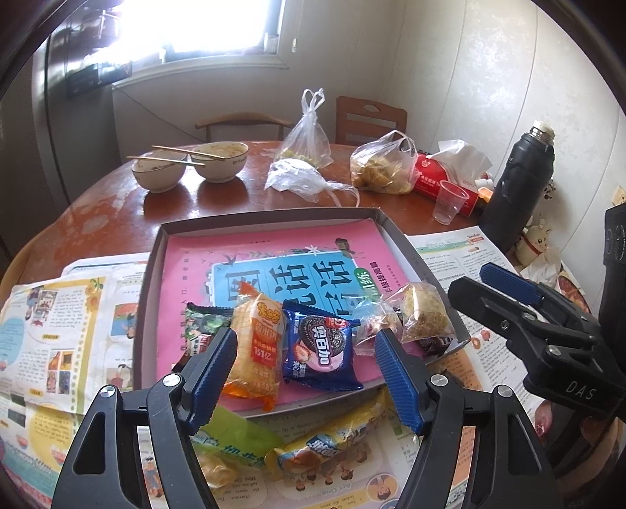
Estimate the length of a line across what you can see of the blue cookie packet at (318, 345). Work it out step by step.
Physical span ≈ 5.4 cm
Endpoints: (286, 345), (352, 345)
Apparent span = 352 − 286 = 66 px
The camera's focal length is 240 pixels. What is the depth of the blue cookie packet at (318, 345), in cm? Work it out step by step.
Distance = focal length × physical span ÷ apparent span = 240 × 5.4 ÷ 66 = 19.6 cm
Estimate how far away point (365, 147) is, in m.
0.492
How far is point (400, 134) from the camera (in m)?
0.448
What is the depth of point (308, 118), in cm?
43.7
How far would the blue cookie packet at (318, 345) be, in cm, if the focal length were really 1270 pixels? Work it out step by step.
Distance = focal length × physical span ÷ apparent span = 1270 × 5.4 ÷ 66 = 103.9 cm
